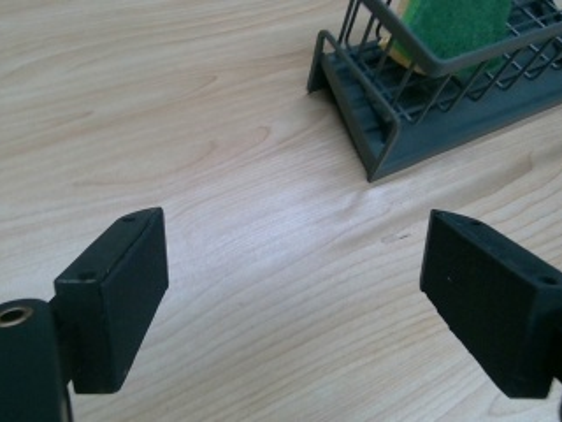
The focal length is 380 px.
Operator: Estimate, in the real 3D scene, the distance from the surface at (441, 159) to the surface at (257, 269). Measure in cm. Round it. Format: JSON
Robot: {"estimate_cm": 17}
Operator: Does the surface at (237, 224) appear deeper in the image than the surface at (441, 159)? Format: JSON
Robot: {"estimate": false}
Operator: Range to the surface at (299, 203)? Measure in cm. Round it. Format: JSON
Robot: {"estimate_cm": 26}
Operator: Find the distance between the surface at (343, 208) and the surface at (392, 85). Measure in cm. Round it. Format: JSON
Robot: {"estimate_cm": 9}
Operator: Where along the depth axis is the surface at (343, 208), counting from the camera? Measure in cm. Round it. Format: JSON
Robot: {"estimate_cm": 26}
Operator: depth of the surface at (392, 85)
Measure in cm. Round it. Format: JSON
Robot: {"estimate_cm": 27}
